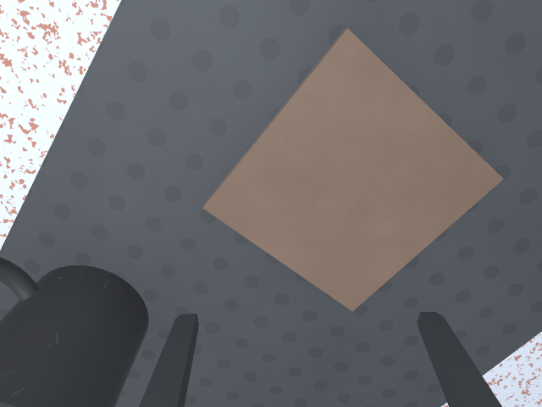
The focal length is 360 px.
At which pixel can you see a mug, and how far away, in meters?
[69, 337], 0.161 meters

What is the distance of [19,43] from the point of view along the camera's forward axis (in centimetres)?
15.7

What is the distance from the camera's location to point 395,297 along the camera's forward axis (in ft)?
0.70

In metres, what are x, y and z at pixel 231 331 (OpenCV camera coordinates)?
(-0.024, 0.078, 0.223)

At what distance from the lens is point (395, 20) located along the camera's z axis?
0.502 ft

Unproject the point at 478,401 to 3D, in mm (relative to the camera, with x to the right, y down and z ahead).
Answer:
(45, 42, 78)

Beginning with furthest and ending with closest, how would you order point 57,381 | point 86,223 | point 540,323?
point 540,323, point 86,223, point 57,381

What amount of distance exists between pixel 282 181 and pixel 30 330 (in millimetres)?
129

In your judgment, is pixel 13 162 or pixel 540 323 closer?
pixel 13 162

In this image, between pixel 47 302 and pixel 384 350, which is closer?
pixel 47 302

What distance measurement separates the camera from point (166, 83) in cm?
16.3

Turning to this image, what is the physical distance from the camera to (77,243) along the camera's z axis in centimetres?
19.7

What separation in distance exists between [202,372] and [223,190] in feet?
0.44

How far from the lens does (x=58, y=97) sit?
166mm

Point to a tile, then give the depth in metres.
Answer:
(351, 176), 0.174 metres

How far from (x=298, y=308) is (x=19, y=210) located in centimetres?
16.0

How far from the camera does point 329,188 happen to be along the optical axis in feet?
0.58

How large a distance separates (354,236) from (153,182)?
0.346ft

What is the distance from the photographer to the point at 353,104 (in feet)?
0.53
